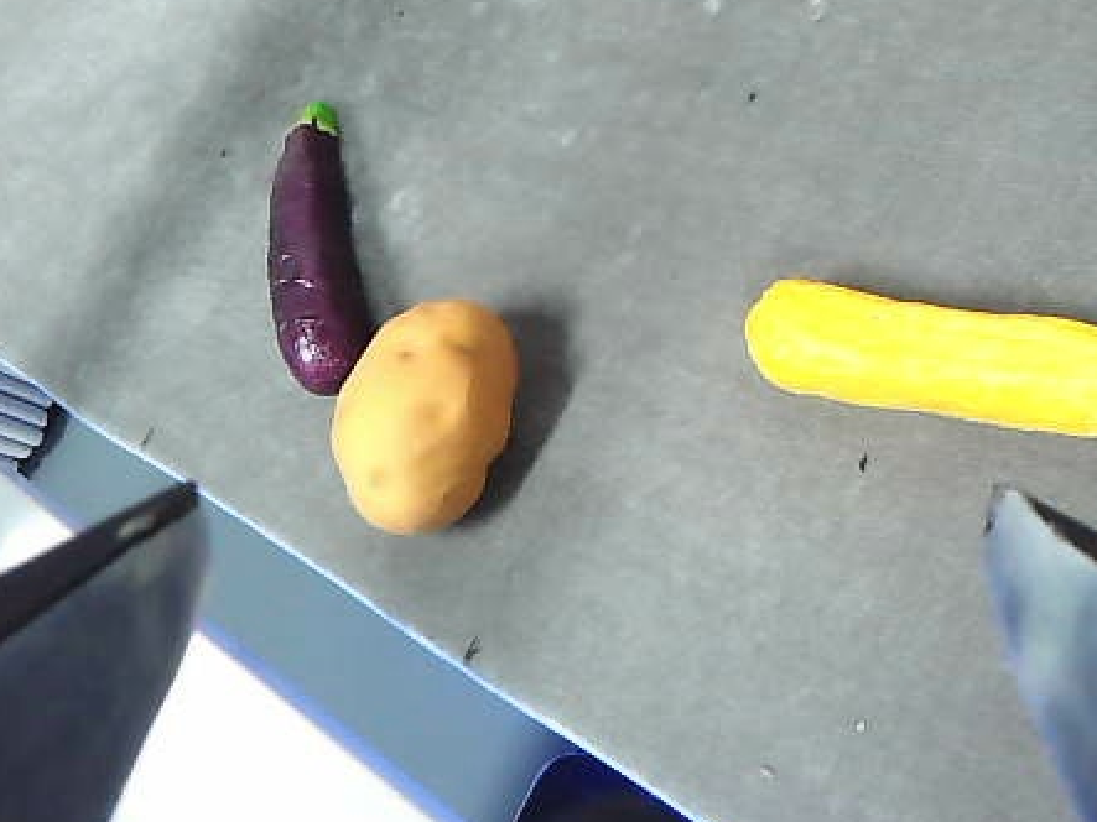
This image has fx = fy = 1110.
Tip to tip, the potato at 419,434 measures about 0.091 meters.
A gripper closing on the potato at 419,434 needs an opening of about 0.064 meters.
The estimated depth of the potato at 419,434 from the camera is 0.409 meters.
